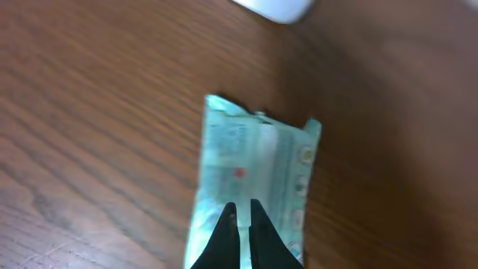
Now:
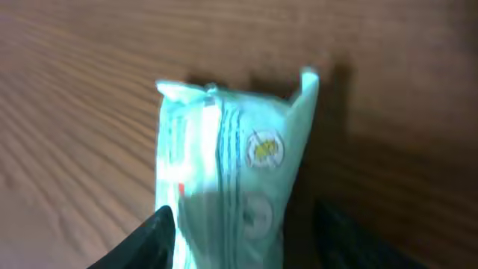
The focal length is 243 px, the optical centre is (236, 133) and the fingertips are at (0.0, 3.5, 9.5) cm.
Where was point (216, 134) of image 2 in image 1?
[276, 142]
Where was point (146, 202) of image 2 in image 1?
[165, 182]
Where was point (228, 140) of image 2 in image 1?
[284, 147]
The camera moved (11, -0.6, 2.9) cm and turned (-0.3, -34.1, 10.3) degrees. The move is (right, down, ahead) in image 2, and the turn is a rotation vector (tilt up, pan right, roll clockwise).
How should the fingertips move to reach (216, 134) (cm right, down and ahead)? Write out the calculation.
Same point in image 1: (276, 142)
Lens distortion: small
With the camera's turn undone = (276, 142) rotated by (0.3, 34.1, -10.3) degrees = (467, 117)
Disparity in x = 467 - 216 = 251 px
Pixels from centre = 467 - 236 = 231 px
Depth = (focal length * move right - pixels from centre * move ahead) / disparity = (243 * 11 - 231 * 2.9) / 251 = (2673 - 669.9) / 251 = 2003.1 / 251 = 8.0 cm
Right of the camera = (x - centre x) * depth / focal length = (216 - 236) * 8.0 / 243 = -0.7 cm
Down from the camera = (y - centre y) * depth / focal length = (134 - 133) * 8.0 / 243 = 0.0 cm
Offset = (right, down, depth) - fingertips = (-0.7, 0.0, 8.0) - (0.0, 3.5, 9.5) = (-0.7, -3.5, -1.5) cm
Would closing now pinch that exact spot? no
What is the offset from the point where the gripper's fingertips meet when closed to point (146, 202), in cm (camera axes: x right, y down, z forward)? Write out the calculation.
Same point in image 1: (165, 182)
Lens distortion: small
With the camera's turn undone = (165, 182) rotated by (0.3, 34.1, -10.3) degrees = (324, 180)
Disparity in x = 324 - 146 = 178 px
Pixels from centre = 324 - 236 = 88 px
Depth = (focal length * move right - pixels from centre * move ahead) / disparity = (243 * 11 - 88 * 2.9) / 178 = (2673 - 255.2) / 178 = 2417.8 / 178 = 13.6 cm
Right of the camera = (x - centre x) * depth / focal length = (146 - 236) * 13.6 / 243 = -5.0 cm
Down from the camera = (y - centre y) * depth / focal length = (202 - 133) * 13.6 / 243 = 3.9 cm
Offset = (right, down, depth) - fingertips = (-5.0, 3.9, 13.6) - (0.0, 3.5, 9.5) = (-5.0, 0.4, 4.1) cm
Would closing now pinch that exact spot? no
